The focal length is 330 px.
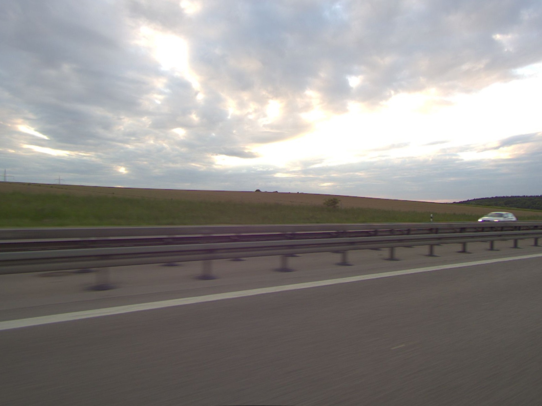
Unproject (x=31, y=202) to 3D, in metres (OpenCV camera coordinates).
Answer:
(-17.82, -0.07, 24.11)

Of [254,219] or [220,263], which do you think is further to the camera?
[254,219]

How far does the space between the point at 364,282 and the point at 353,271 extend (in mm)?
1009

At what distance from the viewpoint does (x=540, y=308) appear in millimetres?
5241

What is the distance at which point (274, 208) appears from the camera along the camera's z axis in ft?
119

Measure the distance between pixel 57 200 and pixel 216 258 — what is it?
2364 cm

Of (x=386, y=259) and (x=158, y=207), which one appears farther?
(x=158, y=207)

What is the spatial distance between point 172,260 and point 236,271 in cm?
197

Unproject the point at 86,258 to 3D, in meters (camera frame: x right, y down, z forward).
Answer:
(-3.07, 0.88, 5.41)

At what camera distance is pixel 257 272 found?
751 centimetres

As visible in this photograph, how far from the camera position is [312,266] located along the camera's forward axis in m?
8.56

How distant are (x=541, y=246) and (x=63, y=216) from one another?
26.5 metres

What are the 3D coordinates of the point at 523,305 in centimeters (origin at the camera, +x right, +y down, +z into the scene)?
(398, 156, 541)

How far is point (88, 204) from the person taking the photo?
2594 centimetres

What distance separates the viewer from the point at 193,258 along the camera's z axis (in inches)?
251

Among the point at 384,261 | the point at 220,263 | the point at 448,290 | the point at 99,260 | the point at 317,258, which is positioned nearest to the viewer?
the point at 99,260

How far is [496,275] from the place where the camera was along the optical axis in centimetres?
769

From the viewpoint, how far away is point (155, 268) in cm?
802

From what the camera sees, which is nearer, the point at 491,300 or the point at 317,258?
the point at 491,300

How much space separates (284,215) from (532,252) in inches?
829

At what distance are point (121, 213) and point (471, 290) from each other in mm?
22310

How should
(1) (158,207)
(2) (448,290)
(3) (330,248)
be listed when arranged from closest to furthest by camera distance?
(2) (448,290) < (3) (330,248) < (1) (158,207)

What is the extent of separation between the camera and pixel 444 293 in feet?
19.6
